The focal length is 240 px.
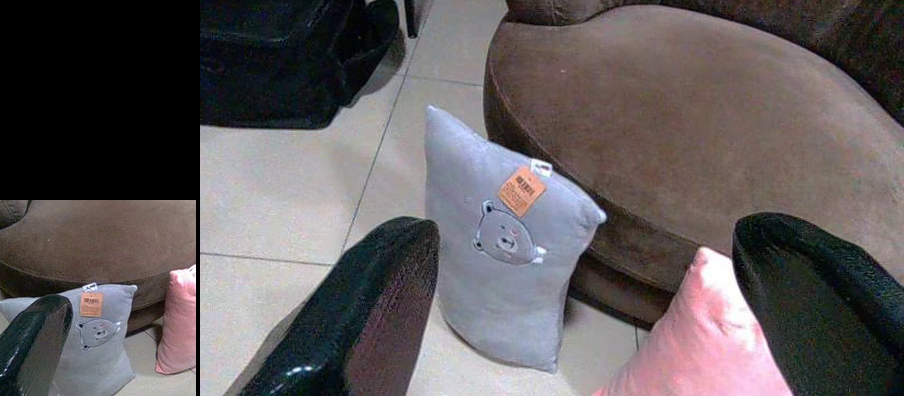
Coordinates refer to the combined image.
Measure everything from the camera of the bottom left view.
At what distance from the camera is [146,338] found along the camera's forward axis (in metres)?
0.86

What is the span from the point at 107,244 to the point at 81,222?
109 mm

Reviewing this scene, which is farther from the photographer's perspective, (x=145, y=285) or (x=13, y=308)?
(x=145, y=285)

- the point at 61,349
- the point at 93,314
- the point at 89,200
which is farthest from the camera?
the point at 89,200

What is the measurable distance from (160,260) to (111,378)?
338 millimetres

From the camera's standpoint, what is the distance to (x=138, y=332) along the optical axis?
0.88 meters

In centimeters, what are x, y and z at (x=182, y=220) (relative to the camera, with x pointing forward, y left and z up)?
(68.0, -25.0, 23.2)

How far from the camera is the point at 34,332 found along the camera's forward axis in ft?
0.24

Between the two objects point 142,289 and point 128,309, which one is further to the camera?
point 142,289

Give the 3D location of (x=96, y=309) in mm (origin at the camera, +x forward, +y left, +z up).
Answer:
(498, 1, -22)

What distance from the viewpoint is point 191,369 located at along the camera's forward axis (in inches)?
31.47

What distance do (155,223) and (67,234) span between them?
24.5 cm

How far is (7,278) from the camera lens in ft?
2.17

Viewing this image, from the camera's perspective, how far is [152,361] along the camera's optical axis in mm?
813

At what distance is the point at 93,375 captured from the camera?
59.9 cm

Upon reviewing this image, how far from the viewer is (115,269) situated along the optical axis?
22.69 inches

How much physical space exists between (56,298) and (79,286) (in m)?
0.48
